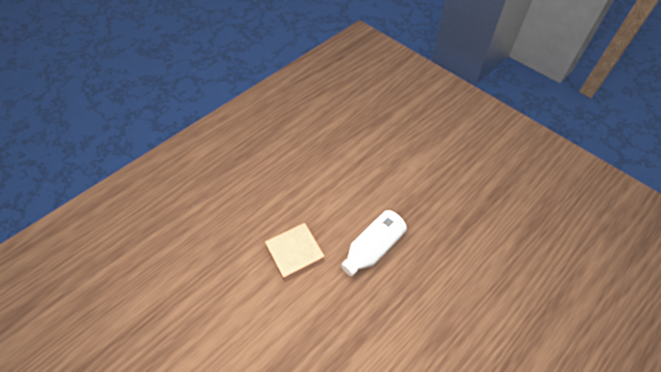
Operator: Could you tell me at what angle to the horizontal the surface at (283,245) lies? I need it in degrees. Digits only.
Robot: 0
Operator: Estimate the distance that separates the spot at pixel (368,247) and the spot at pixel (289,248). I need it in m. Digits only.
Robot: 0.16
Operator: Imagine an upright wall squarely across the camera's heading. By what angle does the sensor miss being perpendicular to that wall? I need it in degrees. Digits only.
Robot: 35
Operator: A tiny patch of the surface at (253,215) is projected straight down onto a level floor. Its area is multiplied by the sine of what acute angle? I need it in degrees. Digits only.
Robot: 90
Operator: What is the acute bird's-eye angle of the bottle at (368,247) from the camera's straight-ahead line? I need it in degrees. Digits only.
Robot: 44
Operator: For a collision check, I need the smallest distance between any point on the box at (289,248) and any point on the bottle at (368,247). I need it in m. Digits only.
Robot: 0.04
